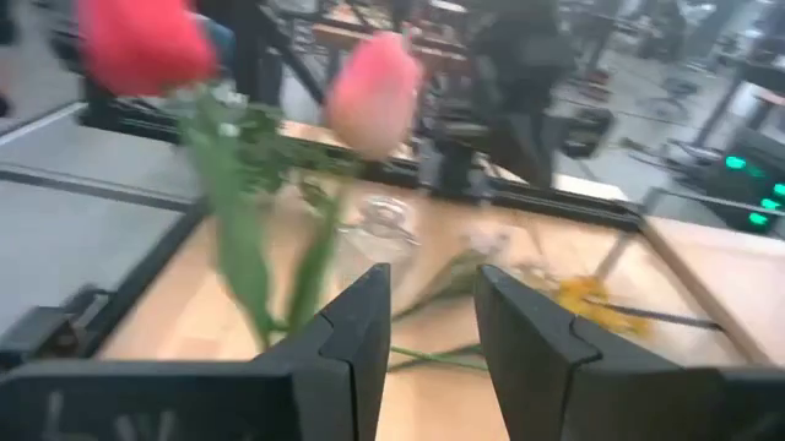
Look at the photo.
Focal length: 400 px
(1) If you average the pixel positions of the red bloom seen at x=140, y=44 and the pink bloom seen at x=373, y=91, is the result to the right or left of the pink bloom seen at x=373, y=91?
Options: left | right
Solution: left
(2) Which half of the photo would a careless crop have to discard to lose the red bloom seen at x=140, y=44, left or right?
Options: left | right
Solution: left
